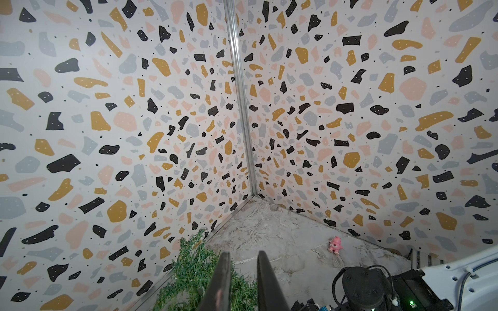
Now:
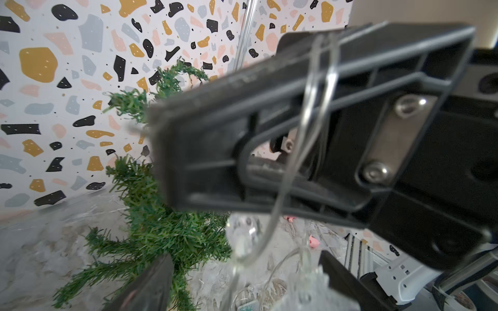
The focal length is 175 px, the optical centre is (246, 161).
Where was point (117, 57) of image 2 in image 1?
[157, 178]
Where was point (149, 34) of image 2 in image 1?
[172, 150]
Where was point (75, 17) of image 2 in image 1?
[128, 173]
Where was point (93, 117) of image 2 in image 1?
[154, 223]
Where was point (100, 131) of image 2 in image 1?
[160, 229]
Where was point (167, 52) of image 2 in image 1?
[187, 152]
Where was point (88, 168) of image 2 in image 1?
[161, 257]
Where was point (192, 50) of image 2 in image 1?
[204, 138]
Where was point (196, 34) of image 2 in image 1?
[203, 125]
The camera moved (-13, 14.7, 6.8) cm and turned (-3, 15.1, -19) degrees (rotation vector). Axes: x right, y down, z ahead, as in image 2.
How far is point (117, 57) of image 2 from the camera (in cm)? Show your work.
In image 1: (157, 178)
Lens distortion: small, but non-square pixels can throw off triangulation
Depth by eye ≈ 45.2 cm
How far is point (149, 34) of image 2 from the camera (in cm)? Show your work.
In image 1: (172, 150)
Lens distortion: small, but non-square pixels can throw off triangulation
Depth by eye ≈ 48.6 cm
